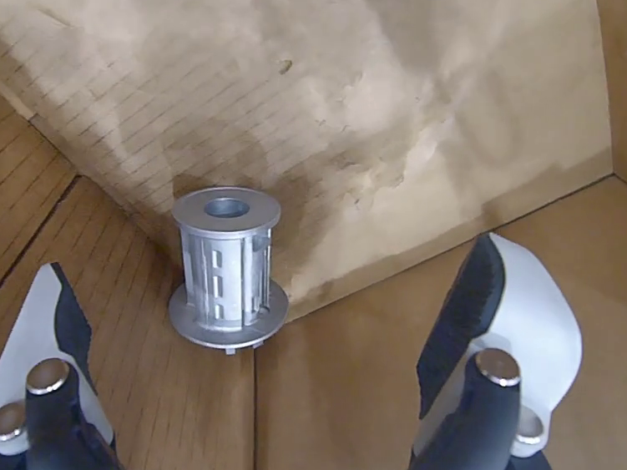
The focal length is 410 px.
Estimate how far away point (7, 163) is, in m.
0.151
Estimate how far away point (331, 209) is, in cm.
20.5
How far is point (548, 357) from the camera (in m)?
0.081
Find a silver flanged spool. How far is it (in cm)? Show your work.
Position in the image: (229, 304)
Edges: (228, 187), (228, 353)
Size in the image = 353 - 187 = 166 px
Physical size ~ 7.3 cm
Distance from the camera = focal length * physical size / size in the image = 410 * 7.3 / 166 = 18.0 cm
